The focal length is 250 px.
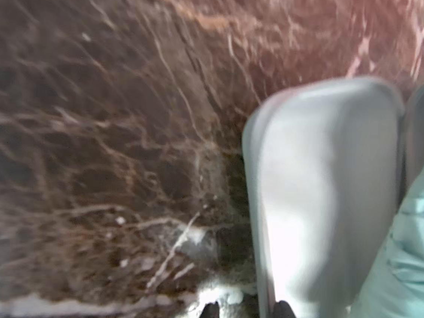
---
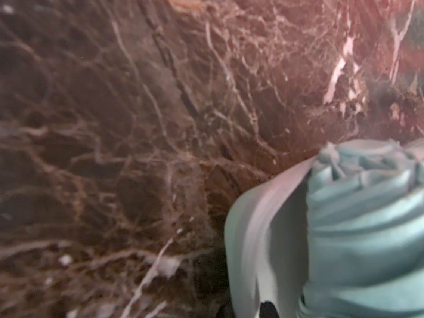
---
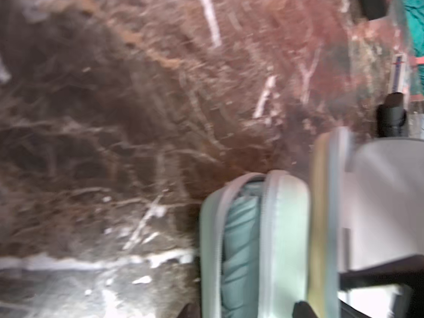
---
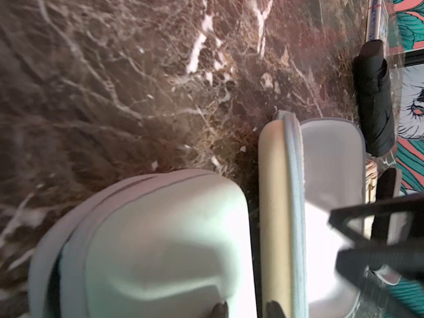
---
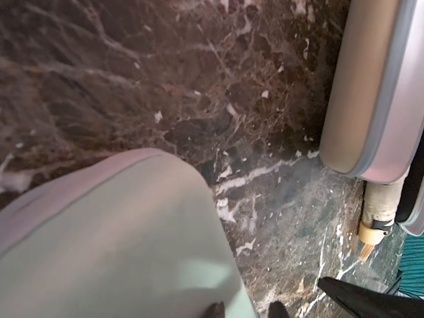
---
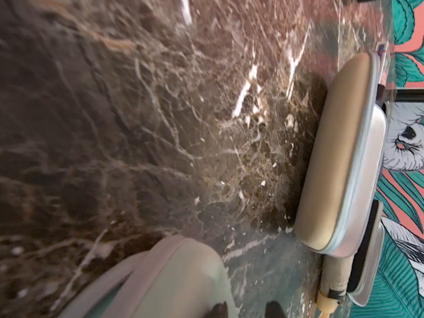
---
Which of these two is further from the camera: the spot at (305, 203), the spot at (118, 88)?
The spot at (305, 203)
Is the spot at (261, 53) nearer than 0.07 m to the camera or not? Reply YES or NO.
NO
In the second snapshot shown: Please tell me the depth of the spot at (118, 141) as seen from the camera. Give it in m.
0.072 m
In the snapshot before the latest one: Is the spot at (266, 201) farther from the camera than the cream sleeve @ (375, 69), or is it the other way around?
The spot at (266, 201)
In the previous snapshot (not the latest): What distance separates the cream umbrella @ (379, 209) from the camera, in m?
0.280 m
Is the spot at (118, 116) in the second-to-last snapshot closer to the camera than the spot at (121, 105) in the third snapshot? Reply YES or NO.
YES
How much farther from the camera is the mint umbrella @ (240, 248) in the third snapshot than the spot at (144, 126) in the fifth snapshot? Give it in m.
0.021 m
